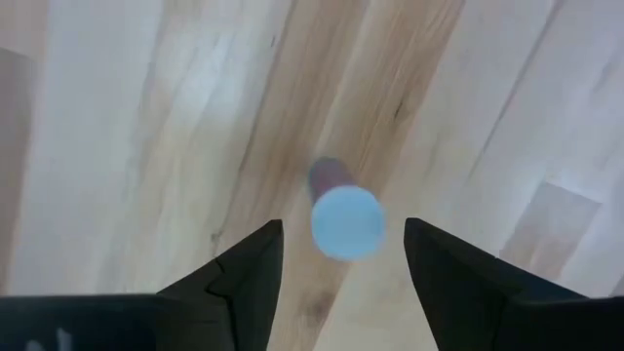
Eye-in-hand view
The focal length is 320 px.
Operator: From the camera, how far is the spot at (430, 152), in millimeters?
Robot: The spot at (430, 152) sits about 170 mm away.
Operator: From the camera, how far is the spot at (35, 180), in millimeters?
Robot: The spot at (35, 180) sits about 155 mm away.
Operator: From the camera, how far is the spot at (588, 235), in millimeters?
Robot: The spot at (588, 235) sits about 193 mm away.
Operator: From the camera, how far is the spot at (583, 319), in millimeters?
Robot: The spot at (583, 319) sits about 42 mm away.
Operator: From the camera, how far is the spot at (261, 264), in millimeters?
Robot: The spot at (261, 264) sits about 77 mm away.
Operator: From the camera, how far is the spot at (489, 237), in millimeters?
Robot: The spot at (489, 237) sits about 187 mm away.
